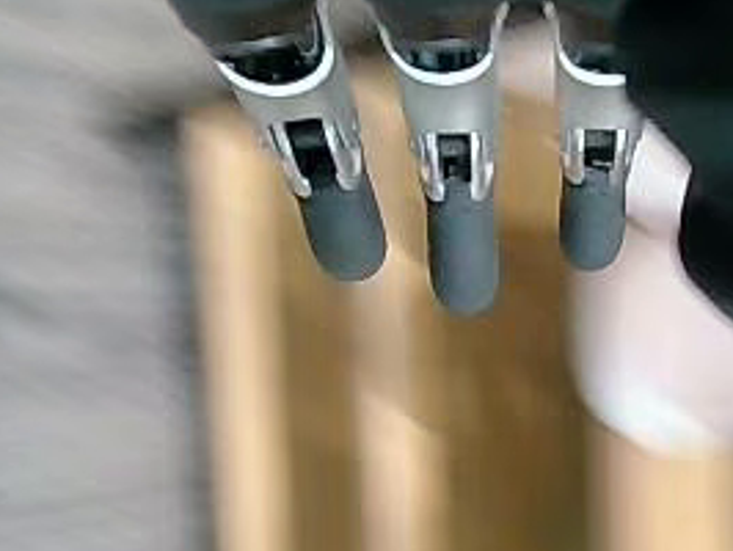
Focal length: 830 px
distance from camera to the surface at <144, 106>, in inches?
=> It's roughly 25.8 inches from the lens.
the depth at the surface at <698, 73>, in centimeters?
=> 5.6 centimeters.
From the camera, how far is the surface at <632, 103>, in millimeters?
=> Roughly 64 millimeters from the viewpoint.
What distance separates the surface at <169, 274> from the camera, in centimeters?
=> Close to 65.8 centimeters.
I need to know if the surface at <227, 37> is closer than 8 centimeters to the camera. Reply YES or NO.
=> NO
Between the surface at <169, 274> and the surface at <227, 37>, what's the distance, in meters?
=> Approximately 0.566 meters.
